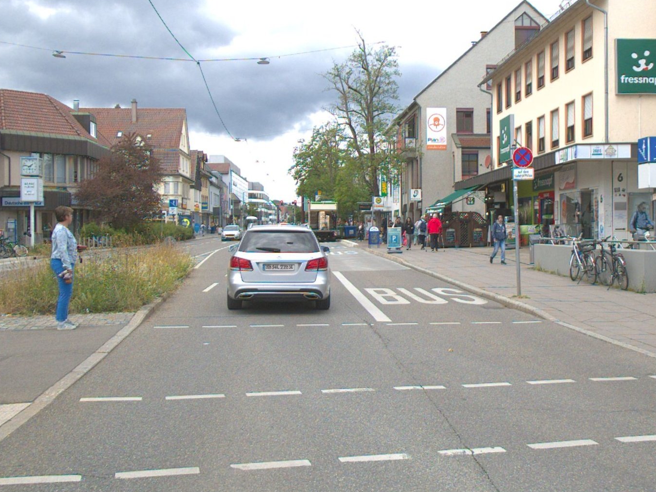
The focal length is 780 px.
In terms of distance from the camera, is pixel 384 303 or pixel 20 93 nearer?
pixel 384 303

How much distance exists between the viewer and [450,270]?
23180 mm

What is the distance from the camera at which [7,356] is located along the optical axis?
8.89 m

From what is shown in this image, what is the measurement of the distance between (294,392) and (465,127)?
53.7 m

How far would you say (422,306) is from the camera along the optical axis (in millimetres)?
14615

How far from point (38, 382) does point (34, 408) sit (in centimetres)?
98

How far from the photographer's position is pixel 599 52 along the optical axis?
30.2 m

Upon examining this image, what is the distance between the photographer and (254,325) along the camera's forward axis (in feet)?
38.5

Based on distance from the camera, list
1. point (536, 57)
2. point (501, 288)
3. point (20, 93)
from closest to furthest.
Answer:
point (501, 288) → point (536, 57) → point (20, 93)

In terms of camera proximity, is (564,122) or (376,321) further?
(564,122)

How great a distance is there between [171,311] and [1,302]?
2650 mm

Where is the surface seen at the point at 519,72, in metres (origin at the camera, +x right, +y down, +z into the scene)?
(10.44, -8.99, 41.85)

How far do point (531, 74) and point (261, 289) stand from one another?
30.1m

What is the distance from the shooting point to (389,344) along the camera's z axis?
1006 cm

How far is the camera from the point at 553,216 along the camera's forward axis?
36486 millimetres

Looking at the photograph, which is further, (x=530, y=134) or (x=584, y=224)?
(x=530, y=134)

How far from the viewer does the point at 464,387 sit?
24.0ft

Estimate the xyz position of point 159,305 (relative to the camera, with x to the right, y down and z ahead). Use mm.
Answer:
(-2923, 990, 13771)

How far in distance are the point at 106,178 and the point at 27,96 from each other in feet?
33.5

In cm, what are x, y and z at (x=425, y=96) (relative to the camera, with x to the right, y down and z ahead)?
(737, -1071, 5841)

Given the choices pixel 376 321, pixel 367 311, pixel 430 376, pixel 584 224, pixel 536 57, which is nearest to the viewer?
pixel 430 376

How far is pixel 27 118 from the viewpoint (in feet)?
205

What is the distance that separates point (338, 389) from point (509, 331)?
14.9 feet
